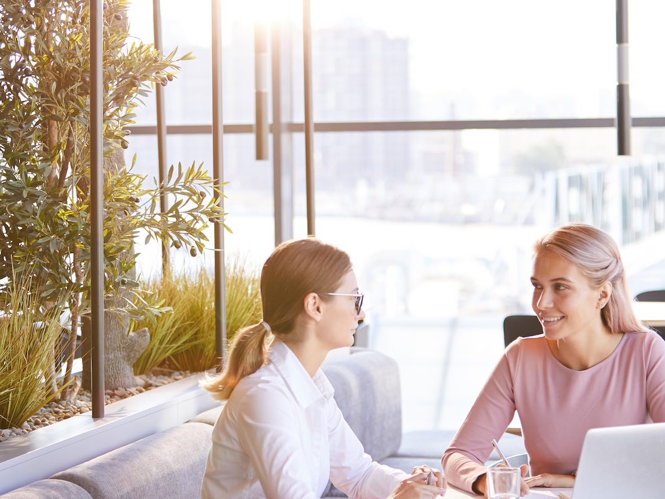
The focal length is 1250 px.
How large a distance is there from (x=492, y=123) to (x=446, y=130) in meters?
0.32

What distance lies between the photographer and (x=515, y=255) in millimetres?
8802

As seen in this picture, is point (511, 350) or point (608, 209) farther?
point (608, 209)

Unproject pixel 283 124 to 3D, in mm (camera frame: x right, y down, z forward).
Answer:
(-338, -864, 8597)

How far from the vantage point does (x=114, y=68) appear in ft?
14.6

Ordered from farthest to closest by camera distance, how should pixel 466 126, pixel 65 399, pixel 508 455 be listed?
1. pixel 466 126
2. pixel 508 455
3. pixel 65 399

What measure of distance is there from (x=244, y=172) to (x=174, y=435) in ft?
17.4

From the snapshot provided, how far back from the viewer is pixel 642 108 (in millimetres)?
8230

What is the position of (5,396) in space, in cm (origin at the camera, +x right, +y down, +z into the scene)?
(-100, 45, 378)

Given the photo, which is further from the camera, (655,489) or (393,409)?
(393,409)

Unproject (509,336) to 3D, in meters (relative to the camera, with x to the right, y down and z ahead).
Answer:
(0.92, 0.45, 6.59)

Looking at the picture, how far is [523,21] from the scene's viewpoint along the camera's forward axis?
844cm

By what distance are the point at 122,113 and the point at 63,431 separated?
154cm

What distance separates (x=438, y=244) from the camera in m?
8.86

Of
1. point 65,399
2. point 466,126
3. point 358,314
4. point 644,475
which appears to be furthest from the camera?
point 466,126

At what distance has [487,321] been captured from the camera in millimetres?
8862

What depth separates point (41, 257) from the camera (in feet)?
14.1

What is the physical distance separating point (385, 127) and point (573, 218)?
1.41 m

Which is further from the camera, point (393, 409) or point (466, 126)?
point (466, 126)

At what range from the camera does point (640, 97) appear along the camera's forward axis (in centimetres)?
821

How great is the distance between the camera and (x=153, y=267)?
18.8 ft

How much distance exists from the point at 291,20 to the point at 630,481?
6455 mm

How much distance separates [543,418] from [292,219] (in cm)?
556
